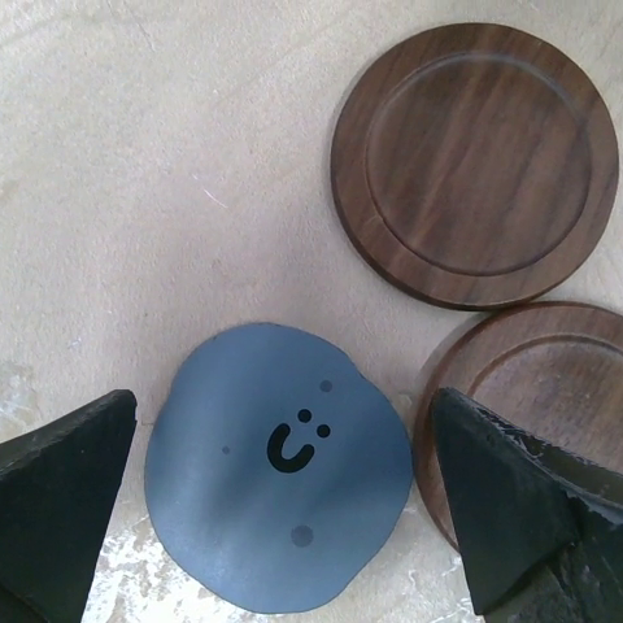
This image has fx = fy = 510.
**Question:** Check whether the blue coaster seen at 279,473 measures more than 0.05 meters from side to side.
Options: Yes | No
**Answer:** Yes

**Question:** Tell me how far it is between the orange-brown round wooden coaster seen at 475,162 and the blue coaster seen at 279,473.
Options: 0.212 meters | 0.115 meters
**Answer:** 0.115 meters

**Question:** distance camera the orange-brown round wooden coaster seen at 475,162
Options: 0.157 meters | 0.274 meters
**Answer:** 0.157 meters

